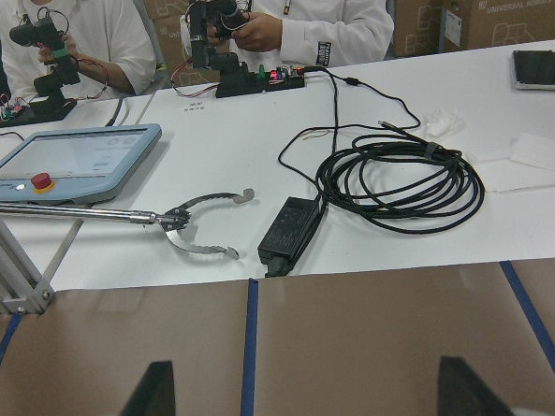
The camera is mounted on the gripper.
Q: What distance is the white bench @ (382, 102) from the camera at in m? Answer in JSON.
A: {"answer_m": 0.837}
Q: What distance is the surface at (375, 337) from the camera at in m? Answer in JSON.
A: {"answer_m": 0.368}
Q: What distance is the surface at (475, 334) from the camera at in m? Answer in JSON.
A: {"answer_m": 0.357}
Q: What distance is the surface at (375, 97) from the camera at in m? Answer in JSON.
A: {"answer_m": 0.857}
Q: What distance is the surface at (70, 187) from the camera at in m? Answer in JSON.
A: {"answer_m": 0.698}
